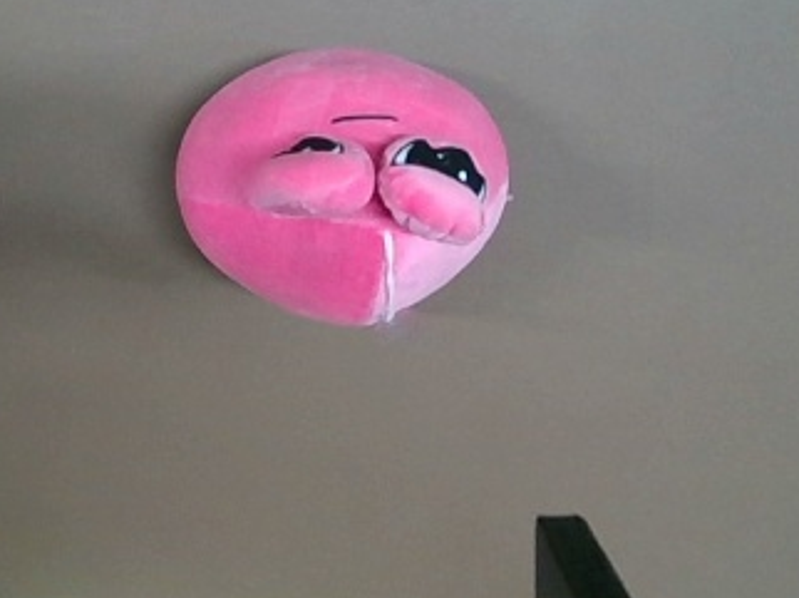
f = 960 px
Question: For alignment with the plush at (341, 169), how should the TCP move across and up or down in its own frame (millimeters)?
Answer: Go 25 mm to the right and 36 mm up.

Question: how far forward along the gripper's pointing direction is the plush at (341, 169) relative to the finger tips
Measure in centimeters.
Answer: 27.6 cm along the approach axis.

